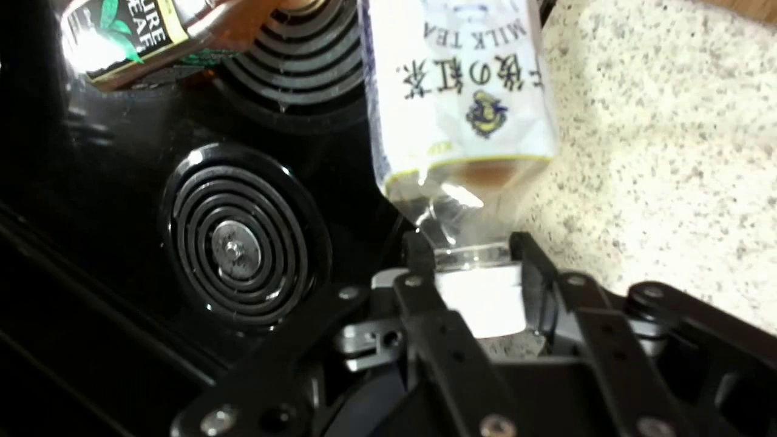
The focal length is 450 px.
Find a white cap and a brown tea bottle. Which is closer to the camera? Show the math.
White cap: at (482, 300), depth ≈ 14.4 cm
Brown tea bottle: at (182, 42), depth ≈ 28.2 cm
Depths: 14.4 < 28.2
Closer to the camera: white cap
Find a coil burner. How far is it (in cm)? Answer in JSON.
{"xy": [298, 79], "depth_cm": 32.7}
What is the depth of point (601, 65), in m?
0.309
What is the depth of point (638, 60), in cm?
30.0
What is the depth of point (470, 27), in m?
0.134
